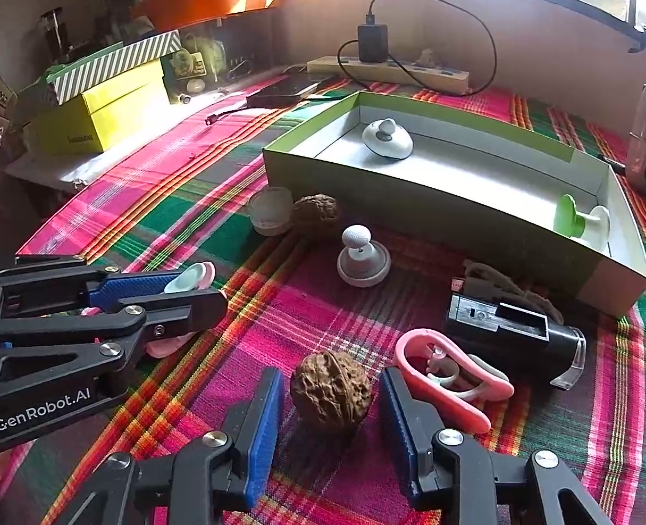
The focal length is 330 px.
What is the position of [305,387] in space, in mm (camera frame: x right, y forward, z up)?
(-6, 102, -41)

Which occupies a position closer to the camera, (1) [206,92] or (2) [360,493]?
(2) [360,493]

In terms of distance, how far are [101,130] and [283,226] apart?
1.191 ft

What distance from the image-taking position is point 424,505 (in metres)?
0.059

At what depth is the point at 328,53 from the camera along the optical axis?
558 millimetres

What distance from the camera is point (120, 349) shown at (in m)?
0.082

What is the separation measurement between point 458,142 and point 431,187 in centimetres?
14.7

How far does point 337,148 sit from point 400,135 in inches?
2.12

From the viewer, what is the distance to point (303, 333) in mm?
144

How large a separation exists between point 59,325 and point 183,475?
0.066m

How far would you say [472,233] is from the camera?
0.510 feet

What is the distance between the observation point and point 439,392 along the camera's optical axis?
0.102 m

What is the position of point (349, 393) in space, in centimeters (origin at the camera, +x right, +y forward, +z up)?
(0.9, 10.0, -4.2)

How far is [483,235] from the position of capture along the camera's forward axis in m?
0.153

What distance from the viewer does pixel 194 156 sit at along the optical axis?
0.288m

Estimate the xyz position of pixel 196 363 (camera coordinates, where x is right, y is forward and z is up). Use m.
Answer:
(-0.057, 0.135, -0.045)

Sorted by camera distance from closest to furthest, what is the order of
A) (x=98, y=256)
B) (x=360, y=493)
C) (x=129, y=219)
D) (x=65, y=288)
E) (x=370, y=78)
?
(x=360, y=493) → (x=65, y=288) → (x=98, y=256) → (x=129, y=219) → (x=370, y=78)

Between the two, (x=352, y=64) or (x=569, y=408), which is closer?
(x=569, y=408)

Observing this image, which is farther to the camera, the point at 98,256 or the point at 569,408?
the point at 98,256

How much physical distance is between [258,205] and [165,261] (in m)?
0.067

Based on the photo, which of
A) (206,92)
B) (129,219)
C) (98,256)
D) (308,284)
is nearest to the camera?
(308,284)

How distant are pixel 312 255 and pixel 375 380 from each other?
0.079 m

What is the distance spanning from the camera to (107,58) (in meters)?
0.303
